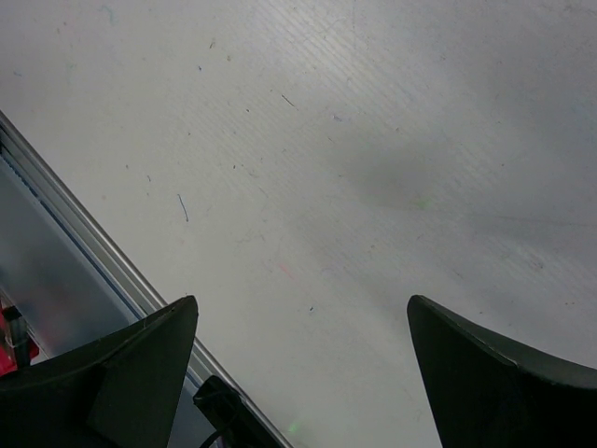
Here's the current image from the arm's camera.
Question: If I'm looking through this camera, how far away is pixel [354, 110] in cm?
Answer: 19

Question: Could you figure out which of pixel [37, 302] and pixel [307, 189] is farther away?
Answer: pixel [37, 302]

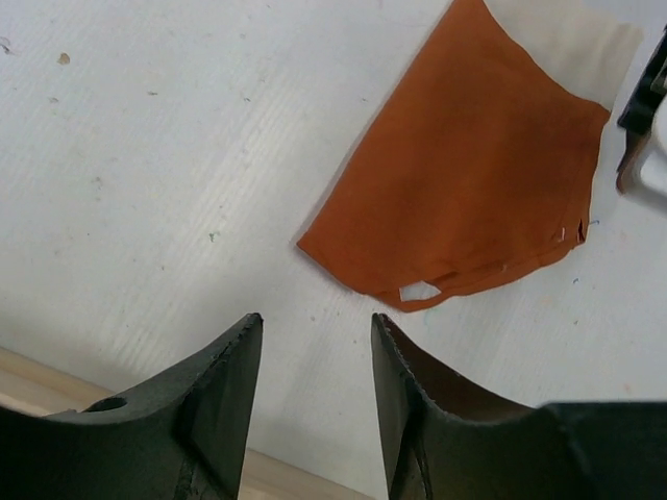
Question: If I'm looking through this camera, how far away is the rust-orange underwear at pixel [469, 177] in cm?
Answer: 27

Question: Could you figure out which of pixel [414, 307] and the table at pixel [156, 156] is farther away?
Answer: pixel [414, 307]

